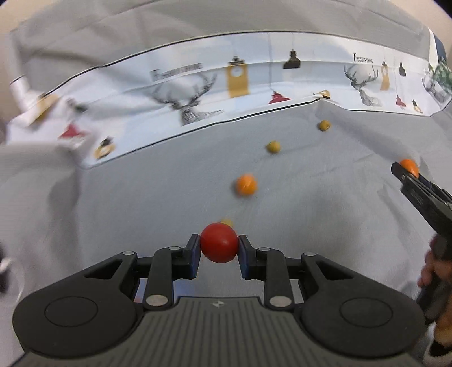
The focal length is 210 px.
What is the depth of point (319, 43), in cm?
46.0
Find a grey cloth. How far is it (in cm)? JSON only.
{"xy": [76, 36], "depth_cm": 31.4}
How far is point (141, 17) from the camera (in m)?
0.35
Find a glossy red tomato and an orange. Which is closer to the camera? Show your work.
Glossy red tomato: at (219, 238), depth ≈ 13.5 cm
Orange: at (245, 185), depth ≈ 38.7 cm
Comparison: 13.5 < 38.7
Answer: glossy red tomato
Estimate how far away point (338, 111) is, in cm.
49.2
